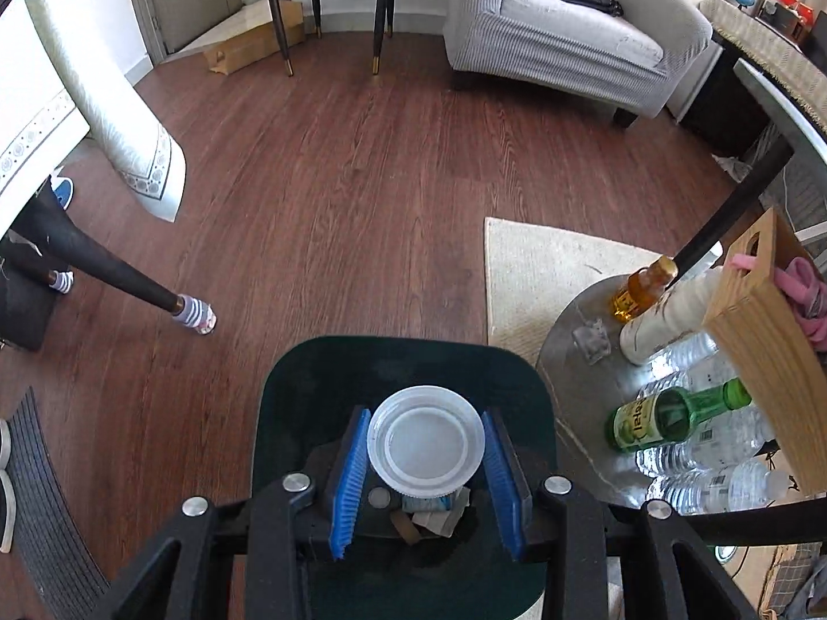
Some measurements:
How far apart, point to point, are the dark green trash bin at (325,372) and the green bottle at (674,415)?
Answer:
~34.2 cm
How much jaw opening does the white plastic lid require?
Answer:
~4.0 cm
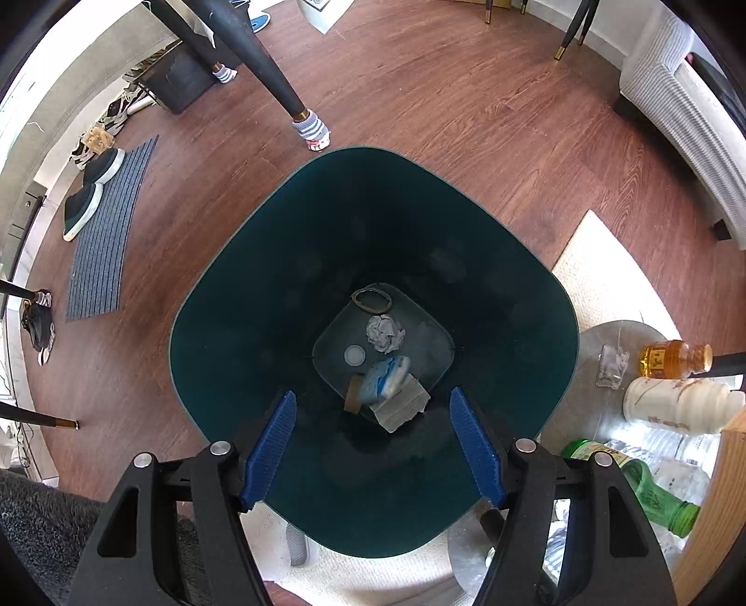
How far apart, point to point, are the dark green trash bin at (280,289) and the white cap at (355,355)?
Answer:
~19.3 cm
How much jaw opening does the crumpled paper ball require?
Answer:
~5.6 cm
